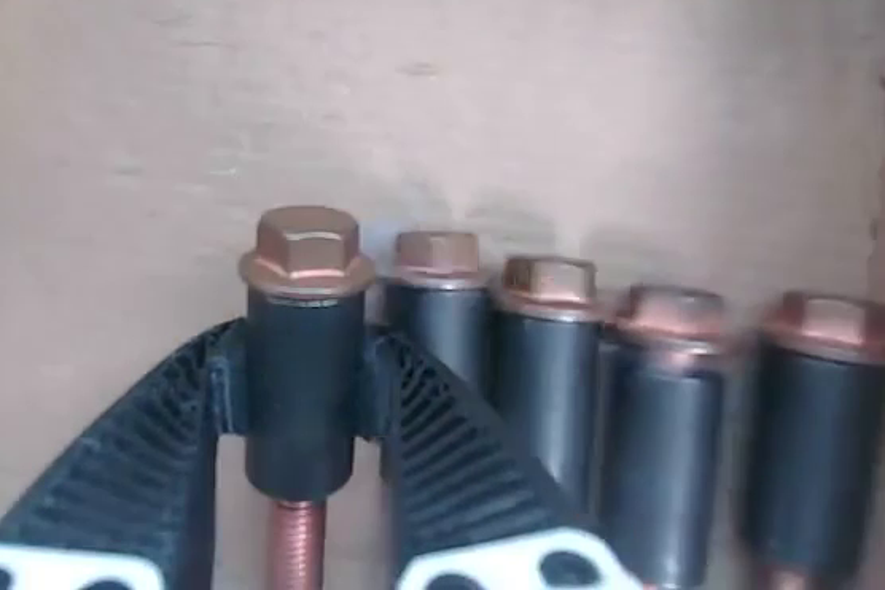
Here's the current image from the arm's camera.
the black cylindrical sleeve grip opening: 1.7 centimeters.
